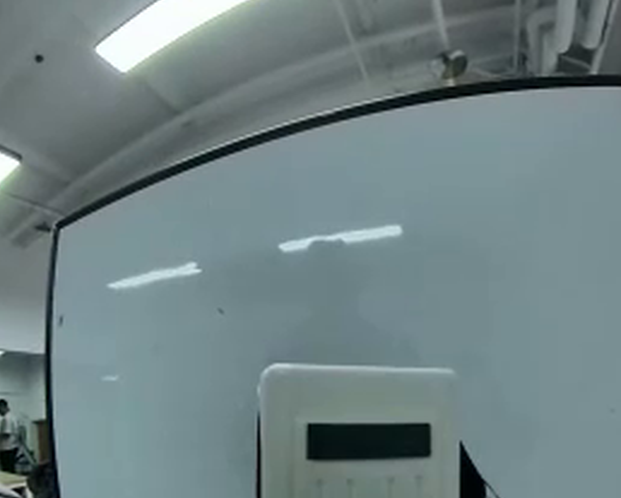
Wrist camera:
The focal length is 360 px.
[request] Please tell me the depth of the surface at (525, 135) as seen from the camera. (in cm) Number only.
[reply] 46.1
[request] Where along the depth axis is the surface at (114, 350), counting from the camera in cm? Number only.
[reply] 56.3
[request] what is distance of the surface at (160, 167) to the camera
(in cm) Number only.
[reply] 331.7
